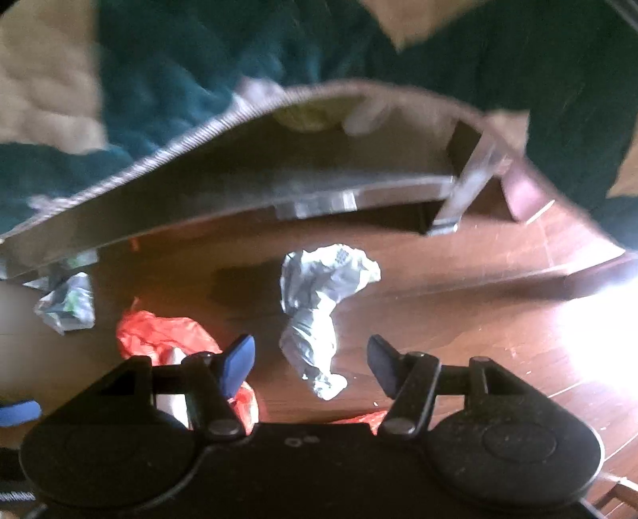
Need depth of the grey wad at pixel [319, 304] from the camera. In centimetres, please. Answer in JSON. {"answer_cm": 26}
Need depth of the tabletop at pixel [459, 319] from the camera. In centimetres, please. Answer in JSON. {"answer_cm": 26}
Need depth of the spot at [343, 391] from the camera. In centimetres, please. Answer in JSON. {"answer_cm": 27}
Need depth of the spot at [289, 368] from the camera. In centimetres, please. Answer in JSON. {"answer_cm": 28}
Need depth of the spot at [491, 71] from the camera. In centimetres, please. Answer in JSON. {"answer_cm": 9}
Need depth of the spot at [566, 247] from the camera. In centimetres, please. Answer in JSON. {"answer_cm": 26}
